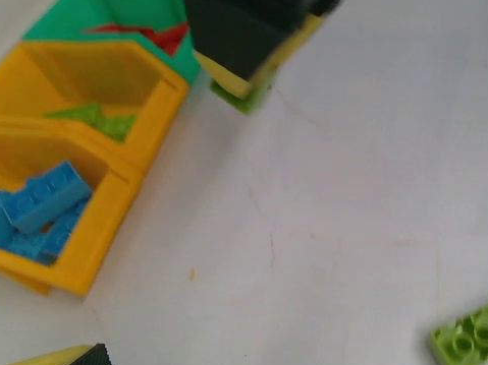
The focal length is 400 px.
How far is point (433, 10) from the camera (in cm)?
49.4
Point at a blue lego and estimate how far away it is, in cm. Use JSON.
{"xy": [58, 236], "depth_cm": 33.9}
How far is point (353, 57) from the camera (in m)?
0.462
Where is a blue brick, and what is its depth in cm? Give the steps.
Location: (51, 193)
Endpoints: (32, 178), (57, 216)
Apparent size = sqrt((57 - 32)**2 + (216 - 178)**2) = 45 px
True size ~ 3.9 cm
Depth = focal length * true size / apparent size = 400 * 3.9 / 45 = 34.7 cm
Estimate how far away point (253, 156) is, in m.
0.396
